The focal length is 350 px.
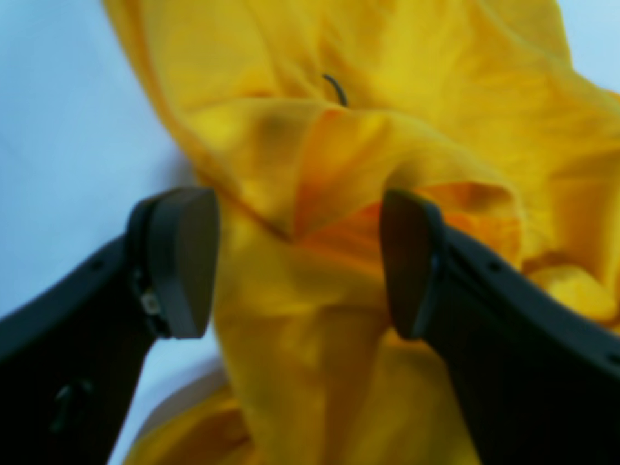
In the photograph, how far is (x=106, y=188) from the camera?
0.162 m

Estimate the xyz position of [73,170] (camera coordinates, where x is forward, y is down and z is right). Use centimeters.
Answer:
(15.9, -2.8, -10.9)

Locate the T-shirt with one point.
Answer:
(432, 97)

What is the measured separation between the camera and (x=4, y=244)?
0.150 meters

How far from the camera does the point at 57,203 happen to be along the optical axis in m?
0.156

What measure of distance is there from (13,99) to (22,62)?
17mm

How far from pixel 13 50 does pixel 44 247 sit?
89 millimetres

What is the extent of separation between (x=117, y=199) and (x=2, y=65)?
7.6 cm

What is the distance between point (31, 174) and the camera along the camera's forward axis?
15.4 centimetres

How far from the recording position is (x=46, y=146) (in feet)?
0.511

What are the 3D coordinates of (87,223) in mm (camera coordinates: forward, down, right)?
(159, -4, -103)

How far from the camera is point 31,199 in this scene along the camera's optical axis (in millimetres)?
153

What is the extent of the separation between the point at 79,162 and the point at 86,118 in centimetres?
2.1

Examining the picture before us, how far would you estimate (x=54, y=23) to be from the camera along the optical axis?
157 millimetres

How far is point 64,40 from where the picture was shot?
0.519 ft
